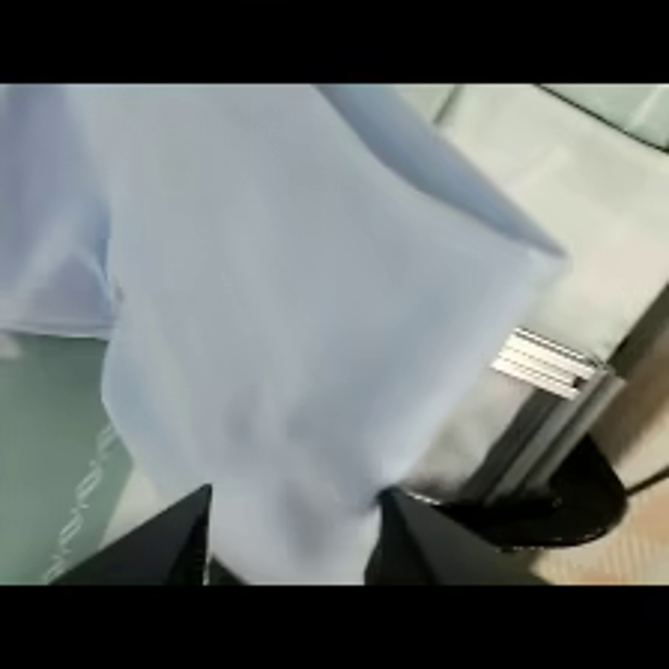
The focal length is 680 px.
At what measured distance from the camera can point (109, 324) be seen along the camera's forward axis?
36.9 cm

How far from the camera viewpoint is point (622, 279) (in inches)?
15.04

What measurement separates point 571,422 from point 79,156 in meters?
0.320

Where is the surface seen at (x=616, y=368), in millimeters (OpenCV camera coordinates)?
(196, -2, 413)

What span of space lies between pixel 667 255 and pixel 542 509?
0.579ft

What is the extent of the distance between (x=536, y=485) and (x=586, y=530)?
1.86 inches

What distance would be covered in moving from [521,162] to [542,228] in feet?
0.124

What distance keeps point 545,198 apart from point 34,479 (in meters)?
0.332

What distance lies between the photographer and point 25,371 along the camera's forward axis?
384 millimetres

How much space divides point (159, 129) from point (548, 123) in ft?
0.624

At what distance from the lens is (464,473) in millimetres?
436

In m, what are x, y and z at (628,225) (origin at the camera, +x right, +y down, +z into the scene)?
(0.181, -0.078, 0.368)

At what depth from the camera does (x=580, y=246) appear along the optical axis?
371mm

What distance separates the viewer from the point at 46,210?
34.0 cm

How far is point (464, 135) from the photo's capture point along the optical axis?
1.116ft

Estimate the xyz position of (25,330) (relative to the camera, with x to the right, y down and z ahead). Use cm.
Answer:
(-14.2, -2.2, 36.8)

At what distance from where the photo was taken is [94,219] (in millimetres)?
343

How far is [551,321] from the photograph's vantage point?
1.283 feet
